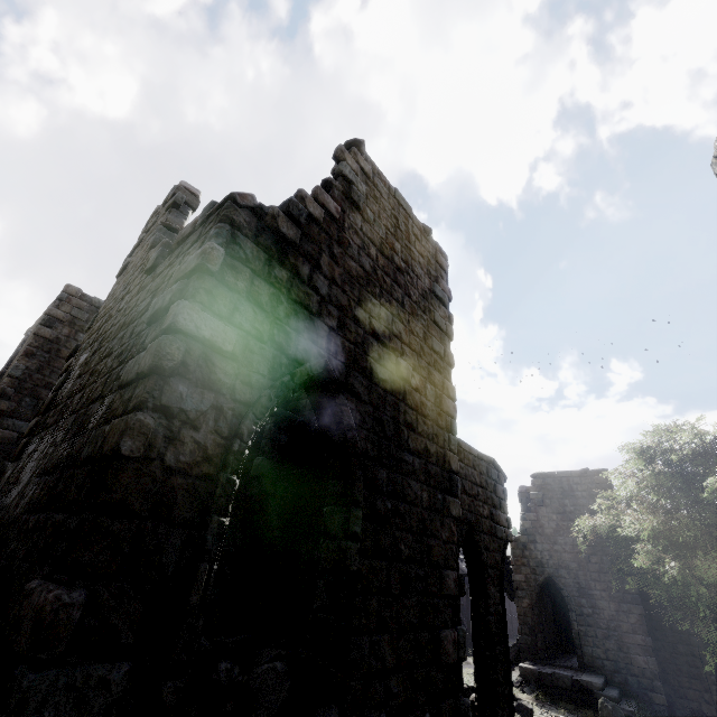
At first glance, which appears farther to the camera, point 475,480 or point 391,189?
point 475,480

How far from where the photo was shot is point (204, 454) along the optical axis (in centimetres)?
344

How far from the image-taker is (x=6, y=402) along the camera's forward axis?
39.0ft

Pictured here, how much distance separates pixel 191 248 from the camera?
4.79 metres

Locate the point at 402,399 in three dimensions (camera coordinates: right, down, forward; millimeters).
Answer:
(798, 738, 6469)

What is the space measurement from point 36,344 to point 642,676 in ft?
96.6

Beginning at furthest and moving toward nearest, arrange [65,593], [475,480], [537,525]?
[537,525], [475,480], [65,593]

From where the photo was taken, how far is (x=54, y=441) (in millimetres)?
4887

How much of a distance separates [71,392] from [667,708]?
2579 cm

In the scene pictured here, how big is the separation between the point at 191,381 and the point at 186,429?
47cm

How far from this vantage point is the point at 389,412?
6027 mm

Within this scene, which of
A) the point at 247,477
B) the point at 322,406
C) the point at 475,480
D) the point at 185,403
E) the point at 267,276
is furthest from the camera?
the point at 475,480

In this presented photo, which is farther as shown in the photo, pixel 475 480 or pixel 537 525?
pixel 537 525

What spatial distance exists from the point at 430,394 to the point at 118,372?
5357mm

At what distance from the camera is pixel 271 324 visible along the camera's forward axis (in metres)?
4.52

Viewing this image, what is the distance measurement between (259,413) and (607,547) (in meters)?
23.4

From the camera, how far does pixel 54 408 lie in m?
6.19

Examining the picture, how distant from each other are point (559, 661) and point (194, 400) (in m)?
26.3

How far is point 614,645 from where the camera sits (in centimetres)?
1767

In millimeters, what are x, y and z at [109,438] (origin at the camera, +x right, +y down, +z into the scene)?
(-2152, 692, 3096)

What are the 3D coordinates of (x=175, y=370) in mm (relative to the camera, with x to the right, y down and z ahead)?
(-1733, 111, 3393)

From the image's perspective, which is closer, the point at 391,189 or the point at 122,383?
the point at 122,383

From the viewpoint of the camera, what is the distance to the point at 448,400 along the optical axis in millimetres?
7801
